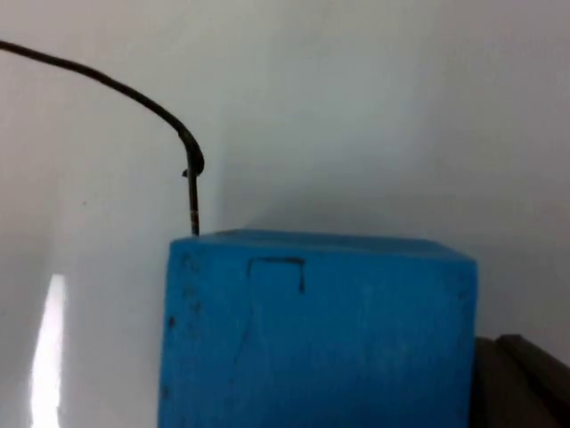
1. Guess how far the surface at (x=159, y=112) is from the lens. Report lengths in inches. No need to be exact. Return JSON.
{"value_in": 6}
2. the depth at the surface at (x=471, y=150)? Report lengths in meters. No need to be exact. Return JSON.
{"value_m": 0.13}
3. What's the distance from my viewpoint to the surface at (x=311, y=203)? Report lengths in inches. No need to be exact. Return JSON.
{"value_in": 5}
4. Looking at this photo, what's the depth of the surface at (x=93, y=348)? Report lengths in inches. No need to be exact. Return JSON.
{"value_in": 6}
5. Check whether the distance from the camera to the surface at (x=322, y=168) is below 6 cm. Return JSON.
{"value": false}
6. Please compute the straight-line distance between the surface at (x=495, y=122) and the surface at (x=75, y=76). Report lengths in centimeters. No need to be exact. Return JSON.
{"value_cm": 11}
